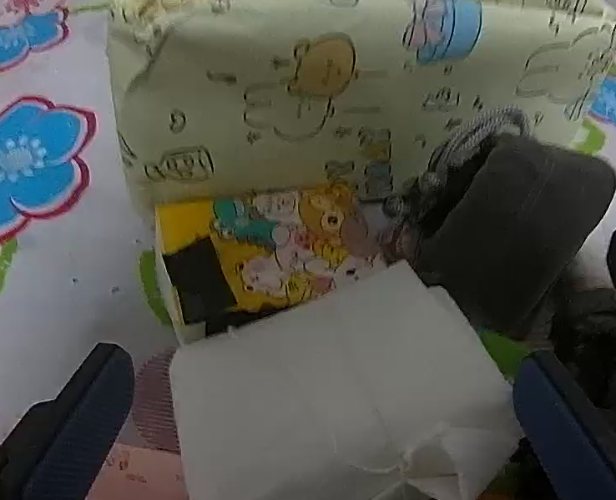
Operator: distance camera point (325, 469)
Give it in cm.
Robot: 11.3 centimetres
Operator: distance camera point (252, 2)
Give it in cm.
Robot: 12.9 centimetres
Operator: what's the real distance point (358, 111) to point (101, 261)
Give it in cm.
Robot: 11.4 centimetres
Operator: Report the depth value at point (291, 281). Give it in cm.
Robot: 16.9 centimetres
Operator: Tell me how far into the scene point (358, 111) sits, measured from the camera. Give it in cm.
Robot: 16.8 centimetres
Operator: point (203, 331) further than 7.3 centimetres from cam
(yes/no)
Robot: yes
